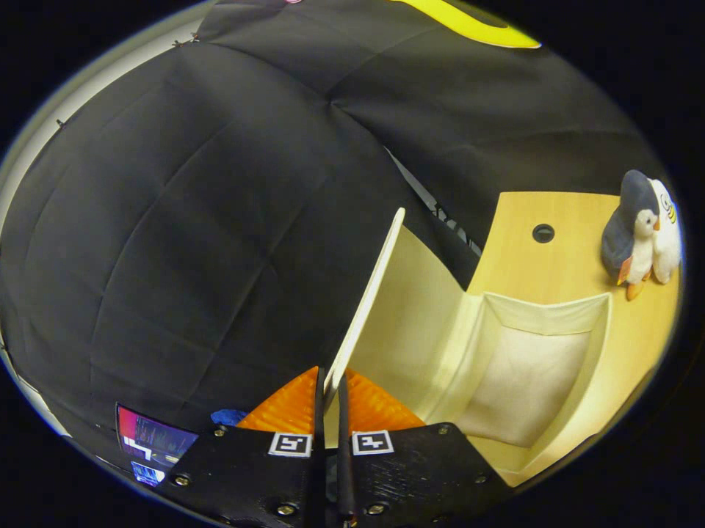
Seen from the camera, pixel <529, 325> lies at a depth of 29.8 cm.
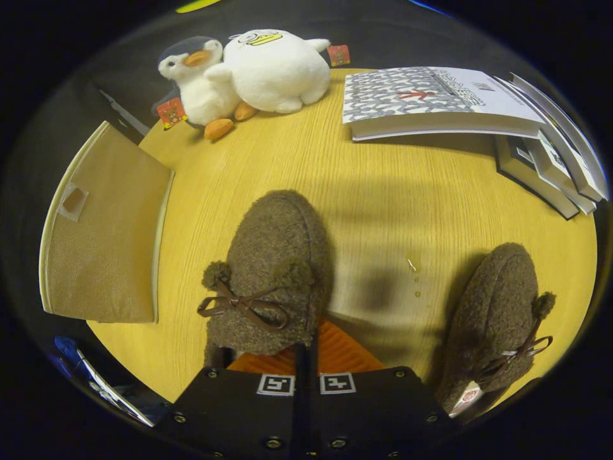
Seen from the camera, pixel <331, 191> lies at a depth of 20.4 cm.
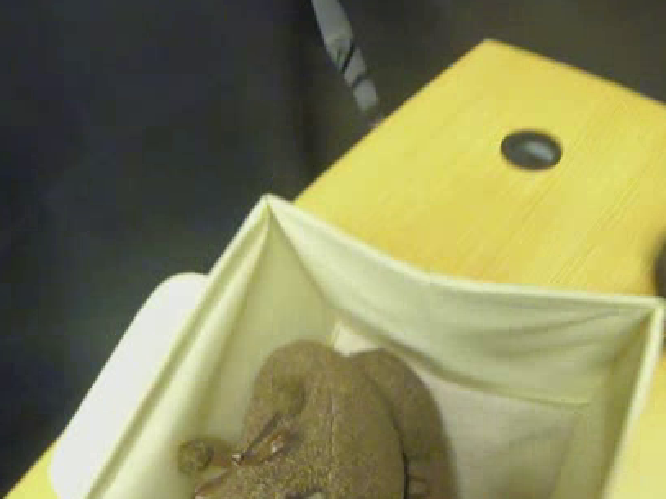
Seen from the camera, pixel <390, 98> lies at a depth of 92.4 cm.
